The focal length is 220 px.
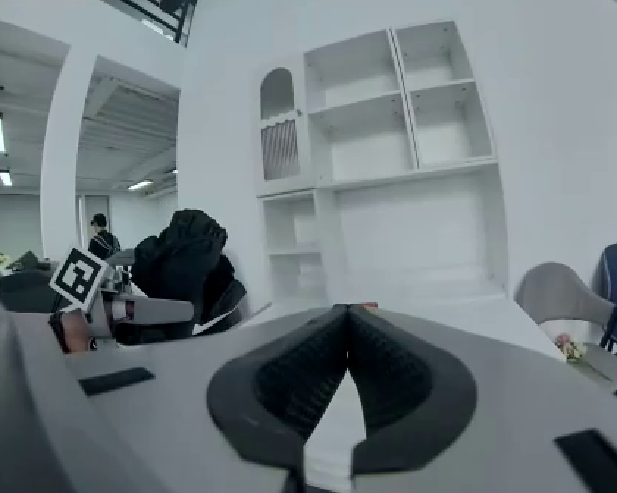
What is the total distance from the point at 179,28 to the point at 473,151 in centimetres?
291.1

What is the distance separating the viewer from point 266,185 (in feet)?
3.14

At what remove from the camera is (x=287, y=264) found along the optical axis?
116.3cm

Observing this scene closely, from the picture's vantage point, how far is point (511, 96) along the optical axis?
0.60 meters

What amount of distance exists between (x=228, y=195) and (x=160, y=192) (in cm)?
456.0

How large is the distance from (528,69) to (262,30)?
1696 millimetres

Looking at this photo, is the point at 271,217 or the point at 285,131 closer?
the point at 285,131

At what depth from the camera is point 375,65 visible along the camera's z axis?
2.755 ft

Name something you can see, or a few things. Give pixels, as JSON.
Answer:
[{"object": "umbrella", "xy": [190, 261]}]

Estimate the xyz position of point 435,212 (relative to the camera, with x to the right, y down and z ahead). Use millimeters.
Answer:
(572, -139, 890)

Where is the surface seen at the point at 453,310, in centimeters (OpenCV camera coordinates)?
(49.9, 25.0, 69.5)

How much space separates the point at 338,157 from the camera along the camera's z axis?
1035 millimetres

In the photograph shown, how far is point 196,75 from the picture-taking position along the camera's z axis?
1.46m

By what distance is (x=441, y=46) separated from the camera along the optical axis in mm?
638

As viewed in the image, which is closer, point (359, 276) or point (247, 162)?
point (359, 276)

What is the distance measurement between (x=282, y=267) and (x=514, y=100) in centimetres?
140.2

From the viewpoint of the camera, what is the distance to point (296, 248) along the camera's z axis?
38.81 inches

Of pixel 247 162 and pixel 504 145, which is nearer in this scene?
pixel 504 145
